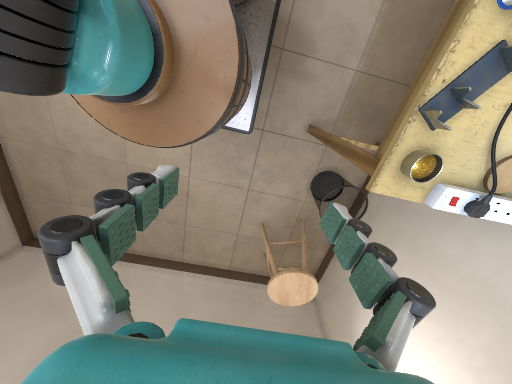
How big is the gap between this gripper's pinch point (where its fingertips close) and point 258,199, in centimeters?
118.5

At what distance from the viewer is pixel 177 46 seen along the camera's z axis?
0.35 meters

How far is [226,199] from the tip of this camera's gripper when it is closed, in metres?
1.20

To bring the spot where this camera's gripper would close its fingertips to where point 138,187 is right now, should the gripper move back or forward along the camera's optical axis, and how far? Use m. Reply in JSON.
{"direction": "back", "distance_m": 0.045}

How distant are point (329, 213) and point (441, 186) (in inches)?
18.23

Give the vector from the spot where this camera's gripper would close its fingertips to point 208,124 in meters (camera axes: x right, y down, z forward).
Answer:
(-0.100, -0.149, 0.259)

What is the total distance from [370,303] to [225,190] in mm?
1239

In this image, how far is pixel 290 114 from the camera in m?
1.09

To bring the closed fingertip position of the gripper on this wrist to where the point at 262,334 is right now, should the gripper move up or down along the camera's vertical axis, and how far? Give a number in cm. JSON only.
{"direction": "down", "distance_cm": 2.9}

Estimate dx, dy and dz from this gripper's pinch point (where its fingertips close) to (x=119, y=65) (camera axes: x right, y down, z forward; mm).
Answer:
(-180, -173, 105)

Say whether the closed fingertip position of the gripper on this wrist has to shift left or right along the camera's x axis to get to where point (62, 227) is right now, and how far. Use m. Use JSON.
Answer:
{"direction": "left", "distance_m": 0.067}

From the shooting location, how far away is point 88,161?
47.77 inches

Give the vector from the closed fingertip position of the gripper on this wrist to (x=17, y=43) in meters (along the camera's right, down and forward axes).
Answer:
(-0.205, -0.133, 0.016)

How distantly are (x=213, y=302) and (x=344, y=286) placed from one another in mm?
917

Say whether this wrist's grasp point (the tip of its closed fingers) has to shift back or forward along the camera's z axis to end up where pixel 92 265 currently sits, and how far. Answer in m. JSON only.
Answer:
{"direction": "back", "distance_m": 0.090}

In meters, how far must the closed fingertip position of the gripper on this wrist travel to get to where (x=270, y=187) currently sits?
1.15

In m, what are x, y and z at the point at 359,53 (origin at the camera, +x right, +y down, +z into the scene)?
(0.519, -0.695, 0.958)

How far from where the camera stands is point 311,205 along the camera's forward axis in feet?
4.44

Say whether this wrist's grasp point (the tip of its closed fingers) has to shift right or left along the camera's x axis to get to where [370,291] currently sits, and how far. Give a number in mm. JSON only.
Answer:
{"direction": "right", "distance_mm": 57}

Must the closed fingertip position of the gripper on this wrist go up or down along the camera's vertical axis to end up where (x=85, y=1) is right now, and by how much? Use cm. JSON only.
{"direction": "up", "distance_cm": 21.4}
